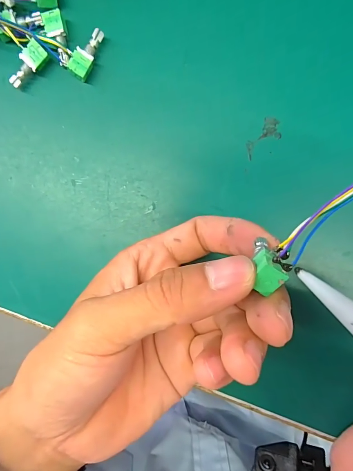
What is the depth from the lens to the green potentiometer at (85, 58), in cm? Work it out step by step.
Opposite edges: (98, 28), (74, 75)
True size parallel to the image plane ≈ 3.1 cm
Size in pixels = √((98 - 74)² + (75 - 28)²) = 53 px
Focal length ≈ 300 px
Depth = focal length · true size / size in pixels = 300 · 3.1 / 53 = 17.5 cm
